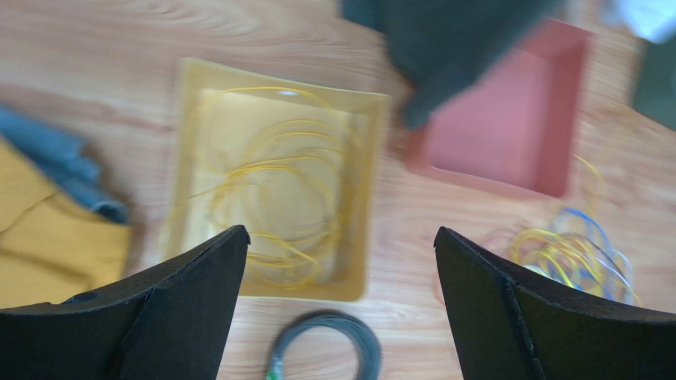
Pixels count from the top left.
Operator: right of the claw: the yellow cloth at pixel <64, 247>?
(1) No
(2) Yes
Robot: (1) No
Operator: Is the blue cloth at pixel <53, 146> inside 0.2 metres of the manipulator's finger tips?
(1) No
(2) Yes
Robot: (1) No
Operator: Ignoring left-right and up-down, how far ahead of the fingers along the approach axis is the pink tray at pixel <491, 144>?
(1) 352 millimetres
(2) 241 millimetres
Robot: (2) 241 millimetres
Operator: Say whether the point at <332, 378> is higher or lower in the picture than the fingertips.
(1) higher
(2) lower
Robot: (2) lower
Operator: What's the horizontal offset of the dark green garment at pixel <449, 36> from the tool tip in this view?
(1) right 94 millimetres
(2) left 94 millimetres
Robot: (1) right 94 millimetres
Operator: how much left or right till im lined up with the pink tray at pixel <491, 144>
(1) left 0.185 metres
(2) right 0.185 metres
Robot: (2) right 0.185 metres
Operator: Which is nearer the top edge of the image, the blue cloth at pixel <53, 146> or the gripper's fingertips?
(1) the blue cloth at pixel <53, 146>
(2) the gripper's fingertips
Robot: (1) the blue cloth at pixel <53, 146>
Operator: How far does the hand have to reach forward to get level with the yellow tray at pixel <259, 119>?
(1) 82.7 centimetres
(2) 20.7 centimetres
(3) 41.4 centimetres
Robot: (2) 20.7 centimetres
